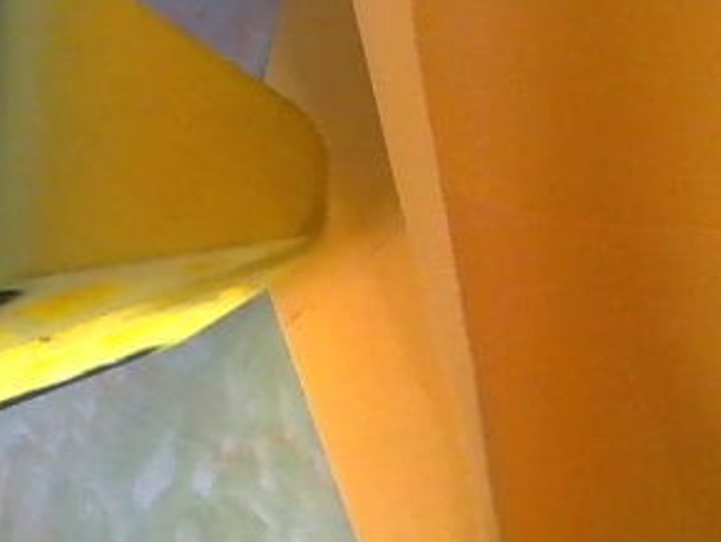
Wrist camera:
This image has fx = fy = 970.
How far from the paper plane at (652, 53) is point (190, 339)? (Unit: millimeters)
93
What's the depth of point (545, 165) in this frame? (Unit: millimeters)
108
What's the depth to point (157, 128)? (Unit: millimeters)
101
Checking: how far is the paper plane at (652, 53) from my camera right now? (Unit: millimeters)
99
Which is the closer of the two, point (640, 222) or point (406, 329)?
point (640, 222)
In the actual world, point (545, 165) is how far from point (640, 222)? (Unit: millimeters)
15
Range to point (83, 103)? (Unit: millimeters)
96
